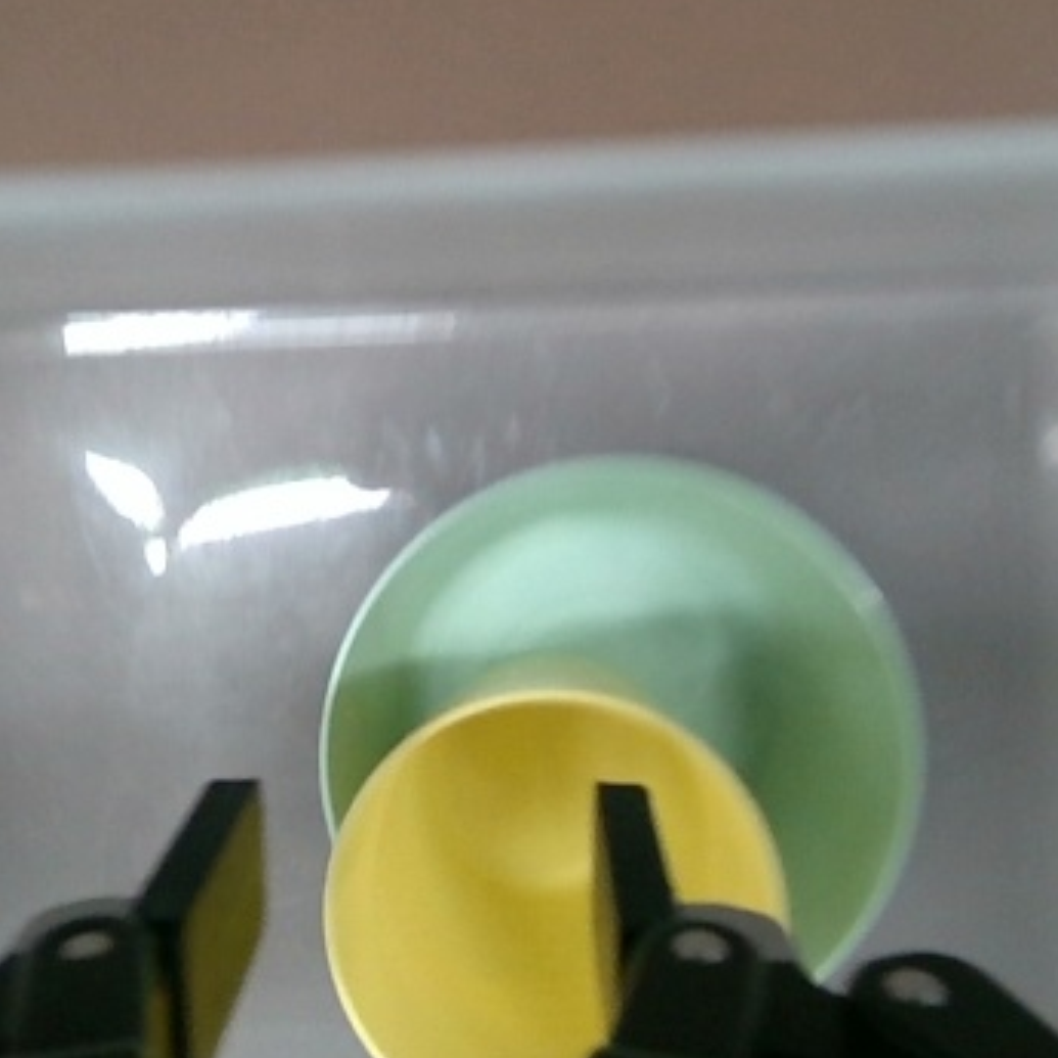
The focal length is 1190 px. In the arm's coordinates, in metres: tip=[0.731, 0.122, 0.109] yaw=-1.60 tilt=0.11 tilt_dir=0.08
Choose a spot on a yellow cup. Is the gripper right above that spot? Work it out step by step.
Yellow cup: pixel (464, 860)
Going straight down, the gripper lands at: (458, 737)
Gap right in the picture ≈ 0.001 m
Gap up in the picture ≈ -0.027 m
Picture right, in the arm's axes = (cos(yaw), sin(yaw)) = (cos(-1.60), sin(-1.60)) = (-0.029, -1.000)
Picture up, in the arm's axes = (-sin(yaw), cos(yaw)) = (1.000, -0.029)
Move = gap right × picture right + gap up × picture up = 0.001 × (-0.029, -1.000) + (-0.027) × (1.000, -0.029) = (-0.027, 0.000) m
Target = tip + move = (0.731, 0.122) + (-0.027, 0.000) = (0.704, 0.122) m
Distance to move = √((-0.027)² + 0.000²) = 0.027 m
Lined up (within 0.02 m)? 0.027 ≥ 0.02, so no
